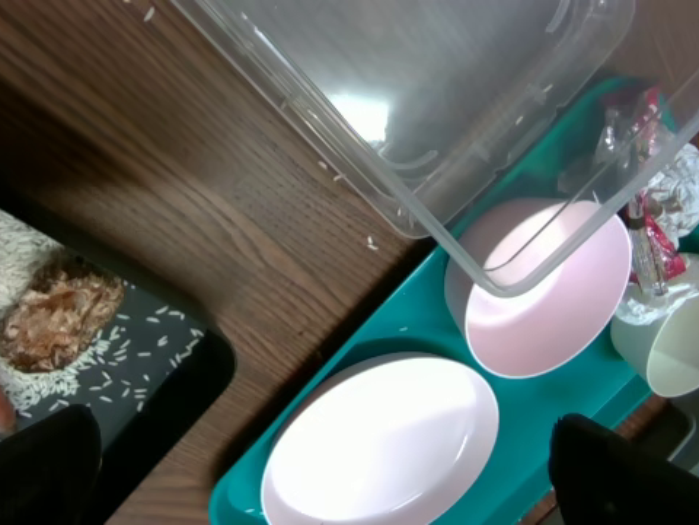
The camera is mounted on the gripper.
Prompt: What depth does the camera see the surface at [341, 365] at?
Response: Approximately 12.4 inches.

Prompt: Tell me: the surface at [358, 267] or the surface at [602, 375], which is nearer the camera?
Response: I'd say the surface at [358, 267].

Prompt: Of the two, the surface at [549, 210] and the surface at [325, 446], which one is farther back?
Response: The surface at [325, 446], it's more distant.

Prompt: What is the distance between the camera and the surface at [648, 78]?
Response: 12.4 inches.

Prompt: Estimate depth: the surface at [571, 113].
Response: Roughly 11.3 inches.

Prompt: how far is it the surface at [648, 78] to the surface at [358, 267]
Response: roughly 8.9 inches

